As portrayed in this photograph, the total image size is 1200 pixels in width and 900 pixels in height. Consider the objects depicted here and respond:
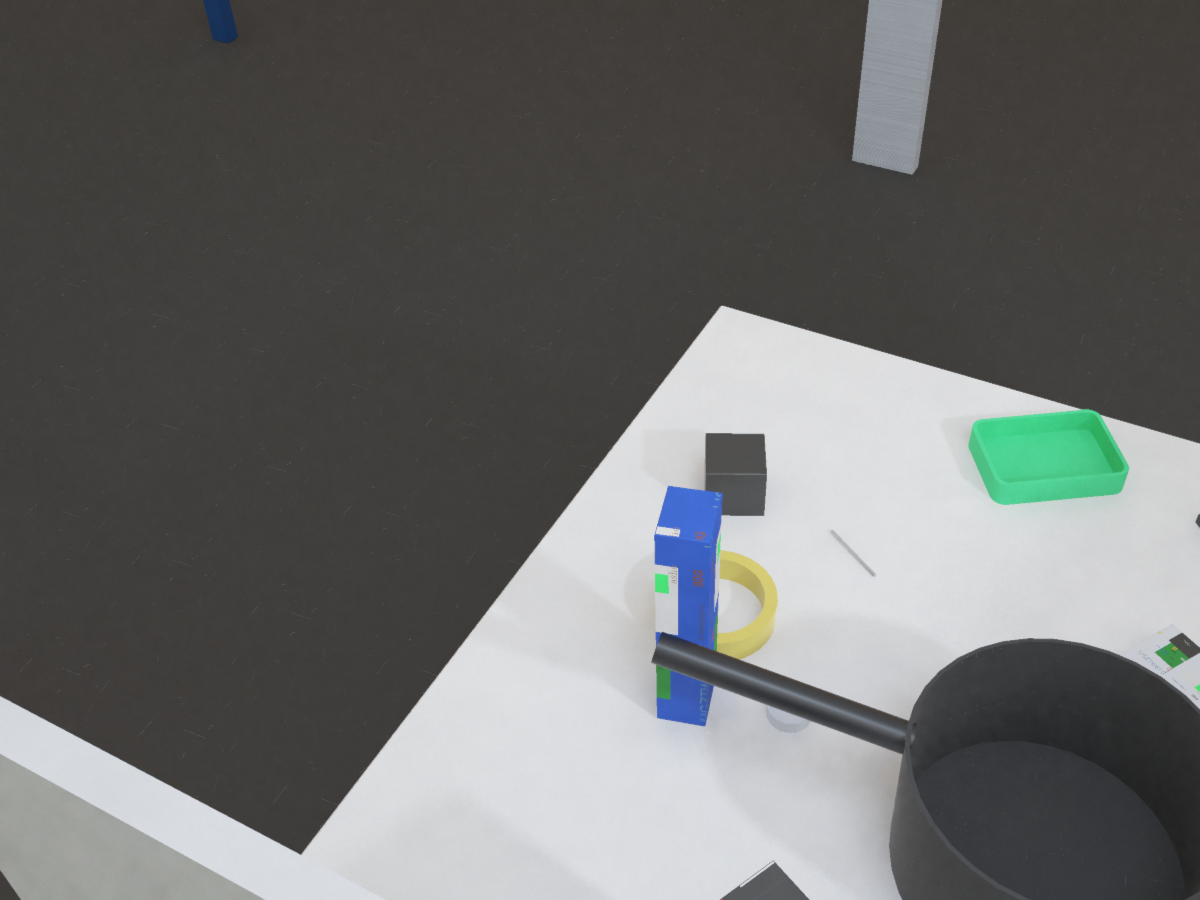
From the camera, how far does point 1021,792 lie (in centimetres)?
91.7

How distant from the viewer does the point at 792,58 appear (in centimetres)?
309.4

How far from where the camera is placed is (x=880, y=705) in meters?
0.98

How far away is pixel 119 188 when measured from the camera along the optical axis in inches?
109.82

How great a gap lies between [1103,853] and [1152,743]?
8.1 cm

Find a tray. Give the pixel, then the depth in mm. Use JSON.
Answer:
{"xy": [1047, 457], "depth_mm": 1159}

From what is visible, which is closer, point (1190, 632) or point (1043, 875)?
point (1043, 875)

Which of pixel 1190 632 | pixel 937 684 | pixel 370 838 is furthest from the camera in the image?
pixel 1190 632

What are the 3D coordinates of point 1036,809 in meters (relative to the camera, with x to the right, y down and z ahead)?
(0.302, 0.249, 0.907)

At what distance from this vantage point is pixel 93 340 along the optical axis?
240.9 cm

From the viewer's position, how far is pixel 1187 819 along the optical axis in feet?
2.83

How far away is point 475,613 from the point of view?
6.247ft

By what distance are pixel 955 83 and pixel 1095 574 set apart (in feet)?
7.11

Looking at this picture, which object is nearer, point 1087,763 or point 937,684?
point 937,684

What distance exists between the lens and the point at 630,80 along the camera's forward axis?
9.996 ft

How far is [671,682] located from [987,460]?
0.37 meters

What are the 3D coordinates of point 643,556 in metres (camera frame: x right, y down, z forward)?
(0.036, 0.089, 1.096)

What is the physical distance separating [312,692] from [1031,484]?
3.552ft
